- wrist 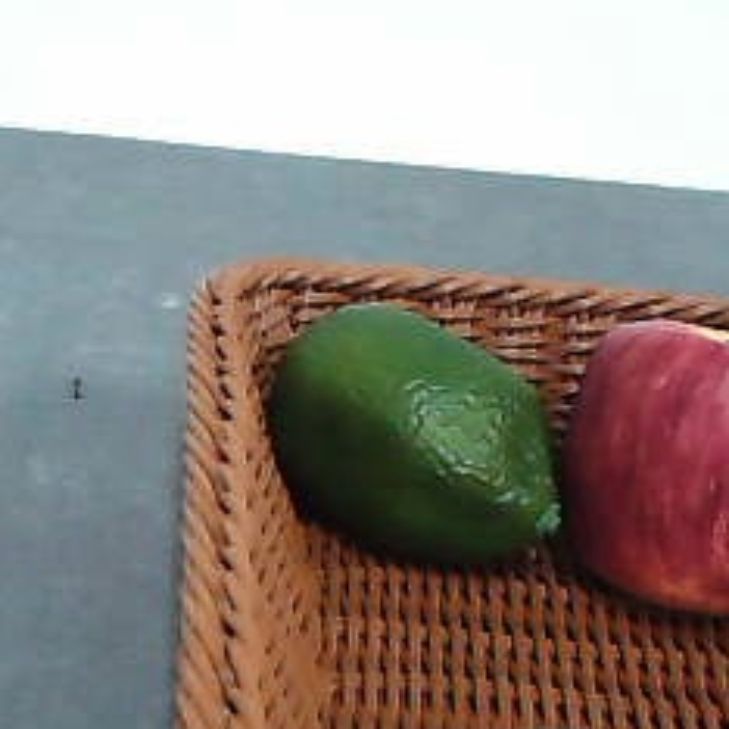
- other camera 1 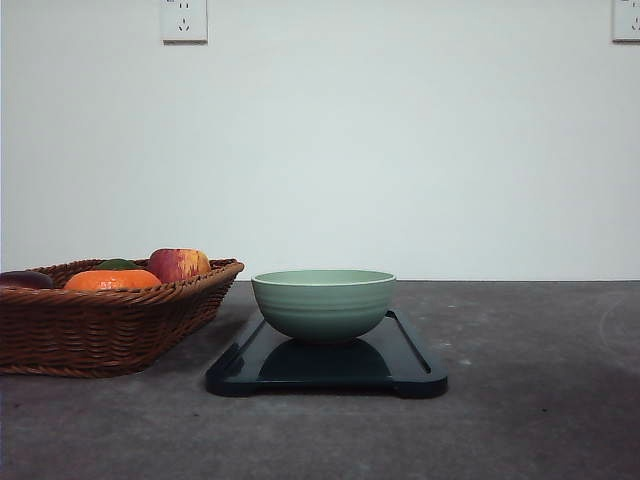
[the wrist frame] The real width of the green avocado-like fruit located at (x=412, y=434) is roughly 57 mm.
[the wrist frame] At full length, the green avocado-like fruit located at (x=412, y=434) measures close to 81 mm.
